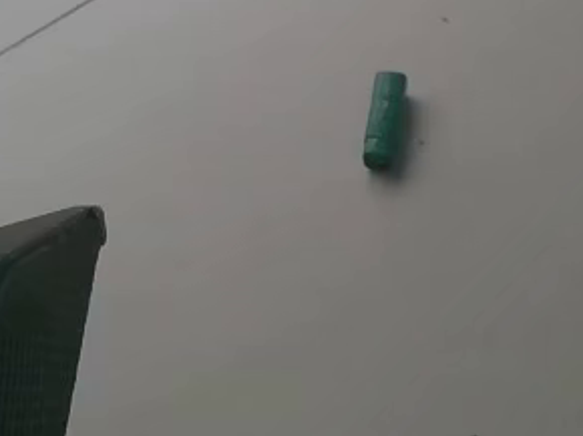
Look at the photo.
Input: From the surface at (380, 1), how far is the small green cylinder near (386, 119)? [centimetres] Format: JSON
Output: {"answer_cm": 5.7}
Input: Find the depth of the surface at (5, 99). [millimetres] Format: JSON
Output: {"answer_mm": 271}
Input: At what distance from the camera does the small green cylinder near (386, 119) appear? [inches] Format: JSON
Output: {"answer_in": 9.1}
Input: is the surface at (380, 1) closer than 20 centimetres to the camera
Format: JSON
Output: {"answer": false}
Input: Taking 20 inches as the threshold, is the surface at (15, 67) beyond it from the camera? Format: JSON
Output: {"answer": false}
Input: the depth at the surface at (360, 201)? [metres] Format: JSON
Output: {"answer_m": 0.221}
